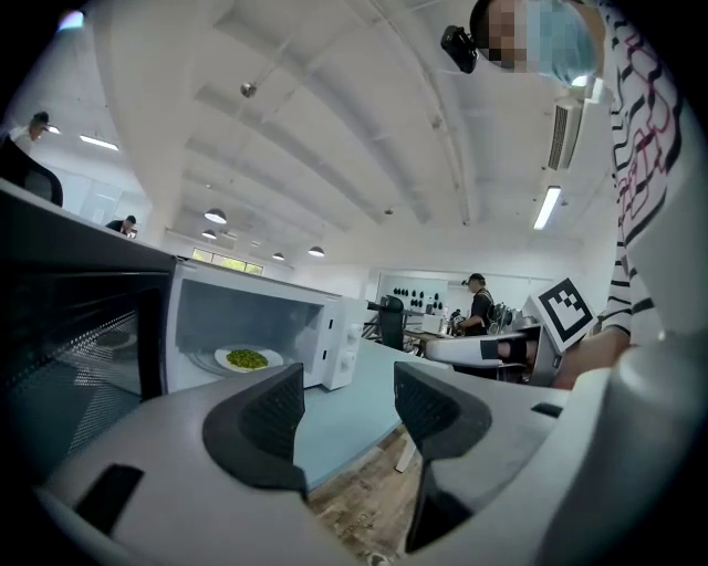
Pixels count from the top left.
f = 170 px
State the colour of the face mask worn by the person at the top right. Light blue
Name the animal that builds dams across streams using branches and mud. The beaver
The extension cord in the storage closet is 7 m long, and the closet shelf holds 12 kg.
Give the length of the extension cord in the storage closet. 7 m
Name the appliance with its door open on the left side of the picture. It is a microwave.
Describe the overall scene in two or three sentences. A gripper with dark jaws is held in front of an open white microwave that has a plate of green food inside. A masked person in a patterned top is close by on the right, and other people are further back. The room is bright, with a white ceiling and hanging lamps.
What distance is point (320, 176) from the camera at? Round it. The depth is 323 centimeters.
